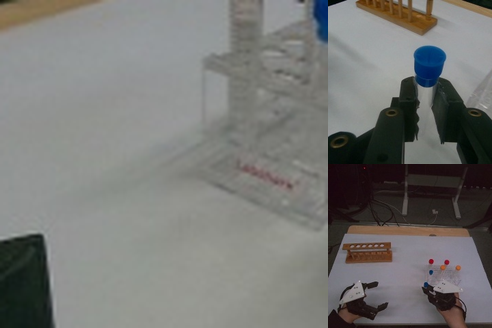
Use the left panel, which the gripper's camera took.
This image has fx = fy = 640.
larger camera distance point (267, 185) or point (192, 74) - Point (192, 74)
larger camera distance point (48, 16) or point (320, 197) - Point (48, 16)
larger camera distance point (297, 4) or point (311, 221) - Point (297, 4)
